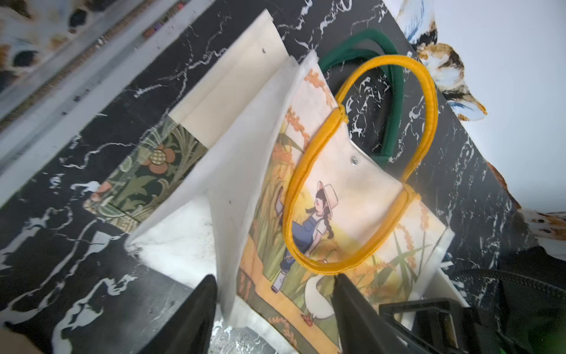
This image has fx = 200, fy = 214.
If your eyes travel up the frame, which of the green handle at (345, 53) or the yellow handle at (321, 268) is the final one they meet?

the green handle

Which way should the gripper move sideways to bump into the yellow handle at (321, 268), right or left, from the camera's view?

right

